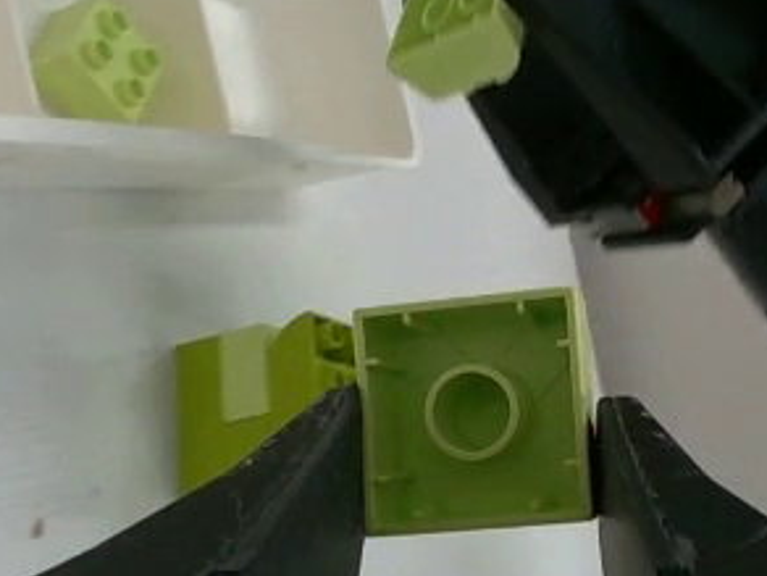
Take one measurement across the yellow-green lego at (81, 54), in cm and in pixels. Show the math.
True span ≈ 4.1 cm
Endpoints: (47, 20), (142, 115)
Span in the image = √((142 - 47)² + (115 - 20)²) = 134 px
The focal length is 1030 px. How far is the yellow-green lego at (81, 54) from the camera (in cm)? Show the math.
Depth = focal length × true span / span in the image = 1030 × 4.1 / 134 = 31.5 cm
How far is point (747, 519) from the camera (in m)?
0.097
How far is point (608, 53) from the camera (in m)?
0.246
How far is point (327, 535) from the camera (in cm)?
11.3
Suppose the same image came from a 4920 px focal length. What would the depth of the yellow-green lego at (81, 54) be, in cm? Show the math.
Depth = focal length × true span / span in the image = 4920 × 4.1 / 134 = 150.5 cm
